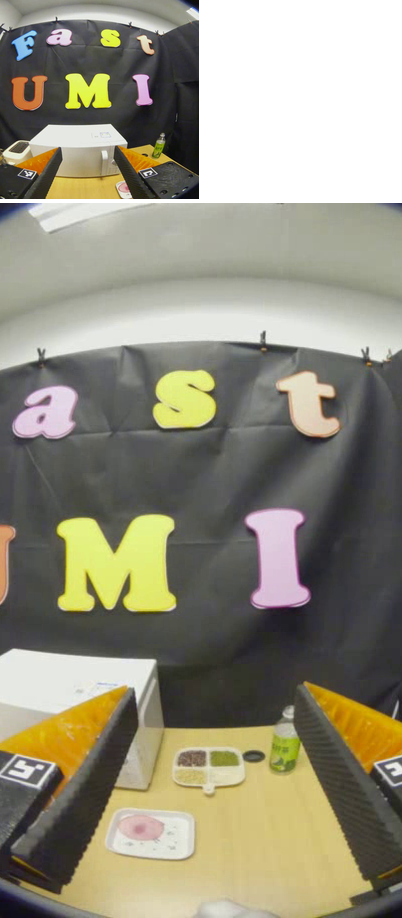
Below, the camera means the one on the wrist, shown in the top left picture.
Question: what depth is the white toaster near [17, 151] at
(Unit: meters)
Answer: 0.34 meters, roughly.

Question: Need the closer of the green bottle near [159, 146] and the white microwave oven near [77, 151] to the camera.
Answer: The white microwave oven.

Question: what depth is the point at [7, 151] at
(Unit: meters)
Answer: I'd estimate 0.30 meters.

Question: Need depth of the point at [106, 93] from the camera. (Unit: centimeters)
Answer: Roughly 84 centimeters from the viewpoint.

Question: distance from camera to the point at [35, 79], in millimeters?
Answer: Looks like 708 millimeters.

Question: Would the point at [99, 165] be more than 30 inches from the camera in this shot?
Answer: no

